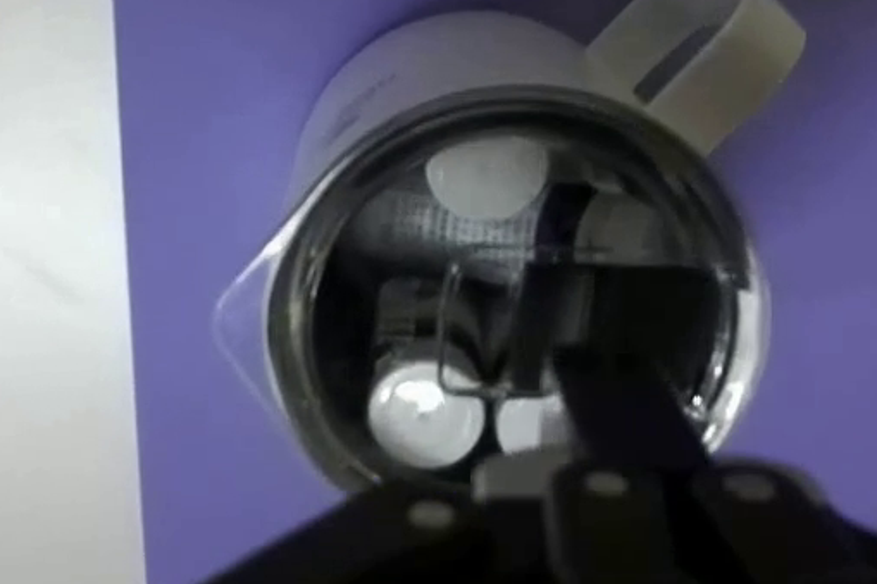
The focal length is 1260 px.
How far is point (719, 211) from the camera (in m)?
0.205
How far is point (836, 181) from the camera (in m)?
0.307
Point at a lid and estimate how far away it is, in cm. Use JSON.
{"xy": [485, 242], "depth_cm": 22.8}
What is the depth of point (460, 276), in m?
0.231
